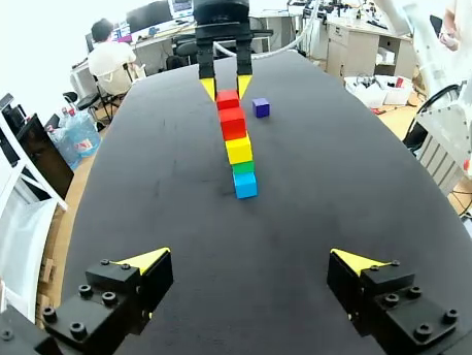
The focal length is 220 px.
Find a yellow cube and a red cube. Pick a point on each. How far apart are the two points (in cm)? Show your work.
Yellow cube: pixel (240, 153), depth ≈ 27.7 cm
Red cube: pixel (233, 119), depth ≈ 25.9 cm
Difference across the image ≈ 4.1 cm
Depth difference = 27.7 - 25.9 = 1.8 cm
Straight-line distance = √(difference across the image² + depth difference²) = √(4.1² + 1.8²) = 4.5 cm
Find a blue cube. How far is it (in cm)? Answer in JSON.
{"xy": [244, 181], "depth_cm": 30.8}
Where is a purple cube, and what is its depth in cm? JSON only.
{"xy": [261, 105], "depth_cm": 44.8}
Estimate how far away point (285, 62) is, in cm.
70.9
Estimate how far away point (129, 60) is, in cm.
164.5
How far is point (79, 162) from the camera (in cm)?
169.1
